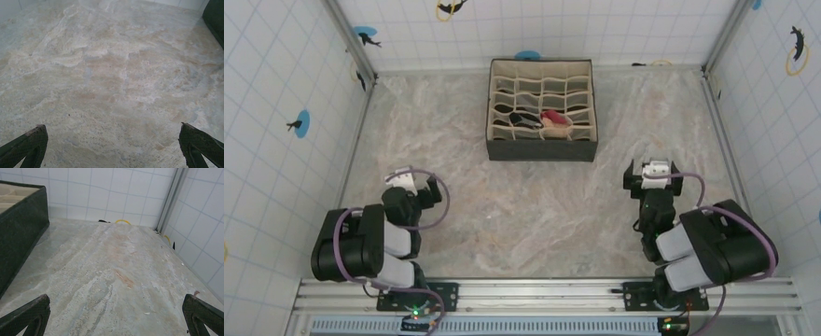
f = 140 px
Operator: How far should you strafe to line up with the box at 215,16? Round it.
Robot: 24 centimeters to the right
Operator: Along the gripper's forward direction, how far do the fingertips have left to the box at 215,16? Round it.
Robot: about 29 centimeters
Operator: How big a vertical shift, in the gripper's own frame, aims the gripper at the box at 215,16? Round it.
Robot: 7 centimeters up
